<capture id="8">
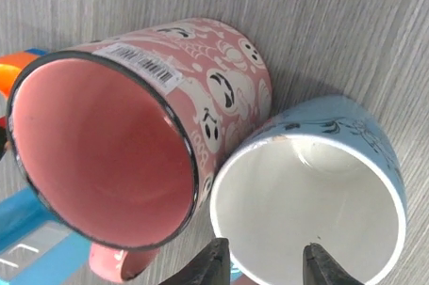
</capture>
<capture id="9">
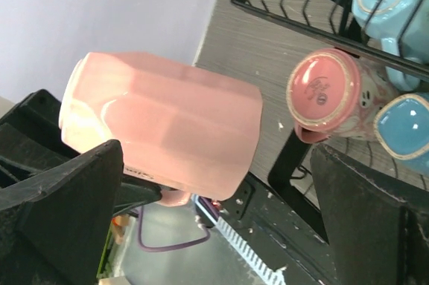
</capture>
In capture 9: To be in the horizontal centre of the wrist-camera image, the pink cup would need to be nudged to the left.
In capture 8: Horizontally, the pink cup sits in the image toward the left.
